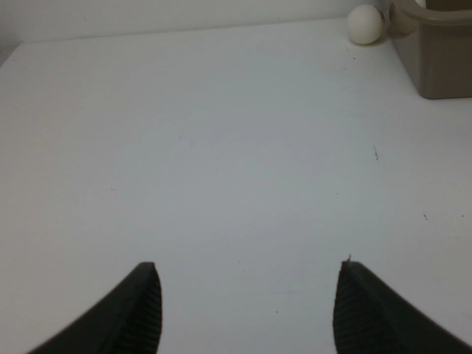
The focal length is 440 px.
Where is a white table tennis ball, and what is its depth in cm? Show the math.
Pixel: (366, 18)
Edge pixels: (346, 24), (384, 24)
Apparent span = 384 - 346 = 38 px
Physical span ≈ 3.7 cm
Depth = focal length · physical span / apparent span = 440 · 3.7 / 38 = 42.8 cm
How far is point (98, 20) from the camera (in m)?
0.547
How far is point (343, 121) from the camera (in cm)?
37.7
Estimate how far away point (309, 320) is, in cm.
24.8
